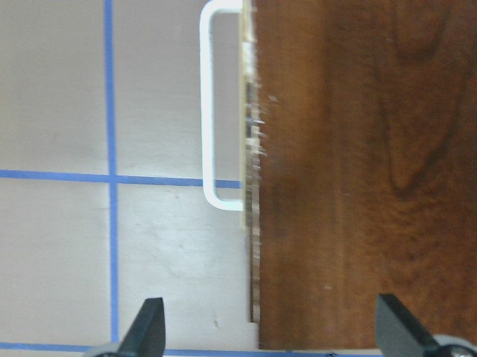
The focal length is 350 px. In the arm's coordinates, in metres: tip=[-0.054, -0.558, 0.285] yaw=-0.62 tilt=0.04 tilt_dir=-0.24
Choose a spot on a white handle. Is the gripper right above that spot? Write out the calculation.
White handle: at (207, 171)
Spot straight below the gripper: (255, 251)
Offset right in the image ≈ -0.046 m
Offset up in the image ≈ 0.042 m
Image right, in the arm's axes = (cos(yaw), sin(yaw)) = (cos(-0.62), sin(-0.62)) = (0.814, -0.581)
Image up, in the arm's axes = (-sin(yaw), cos(yaw)) = (0.581, 0.814)
Move = offset right × image right + offset up × image up = -0.046 × (0.814, -0.581) + 0.042 × (0.581, 0.814) = (-0.013, 0.061) m
Target = tip + move = (-0.054, -0.558) + (-0.013, 0.061) = (-0.067, -0.497) m
Distance to move = √((-0.013)² + 0.061²) = 0.062 m
Lined up (within 0.02 m)? 0.062 ≥ 0.02, so no
